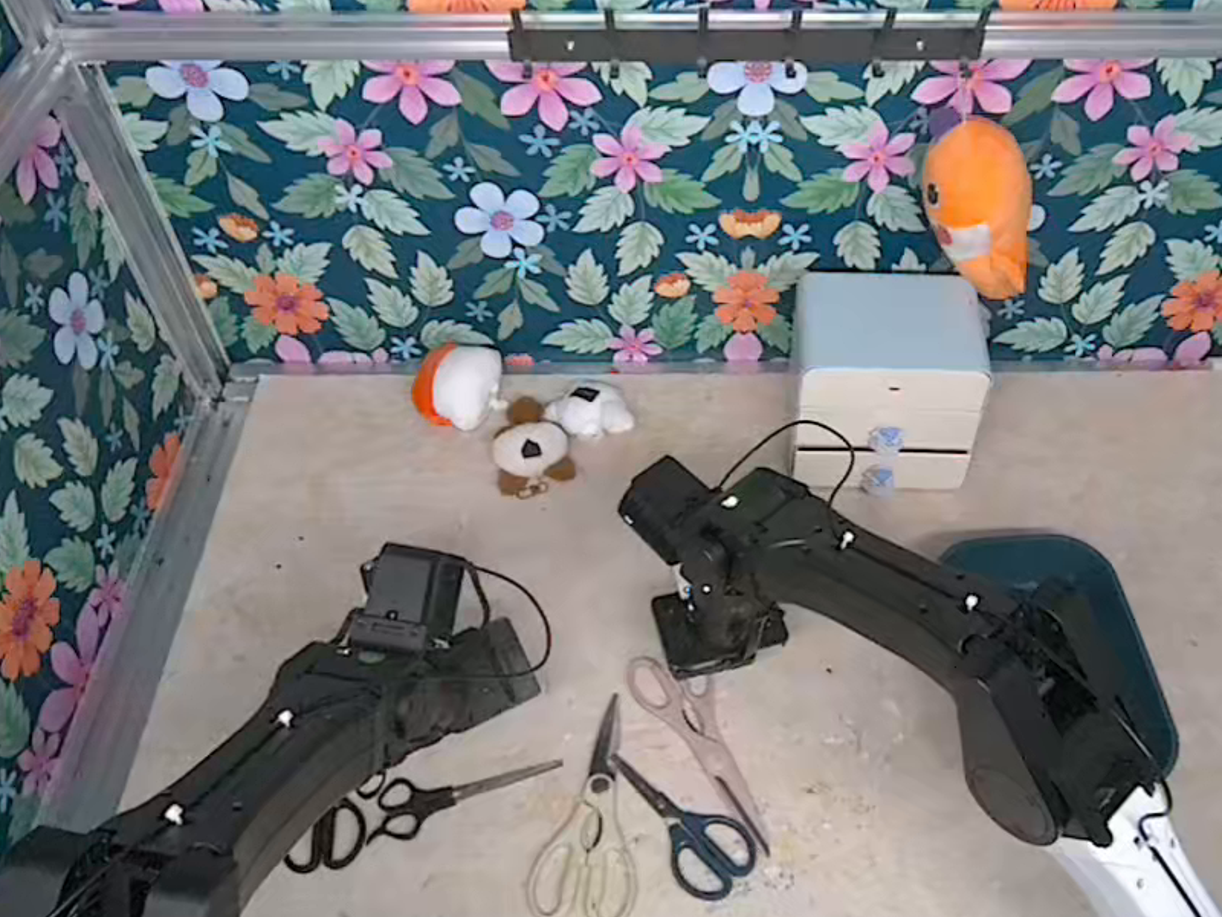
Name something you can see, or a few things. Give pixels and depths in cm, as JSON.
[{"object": "cream kitchen scissors", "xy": [590, 870], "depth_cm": 87.8}, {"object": "white brown plush dog", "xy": [530, 450], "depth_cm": 111.3}]
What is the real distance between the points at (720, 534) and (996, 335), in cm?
62.2
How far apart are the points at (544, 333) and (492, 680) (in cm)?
51.4
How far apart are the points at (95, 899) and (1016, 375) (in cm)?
102.7
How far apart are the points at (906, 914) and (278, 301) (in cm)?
87.1
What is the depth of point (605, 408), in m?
1.148
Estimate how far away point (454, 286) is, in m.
1.183
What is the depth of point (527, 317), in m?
1.217
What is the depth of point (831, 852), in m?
0.895
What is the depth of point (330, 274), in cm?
116.7
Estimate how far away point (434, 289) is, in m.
1.186
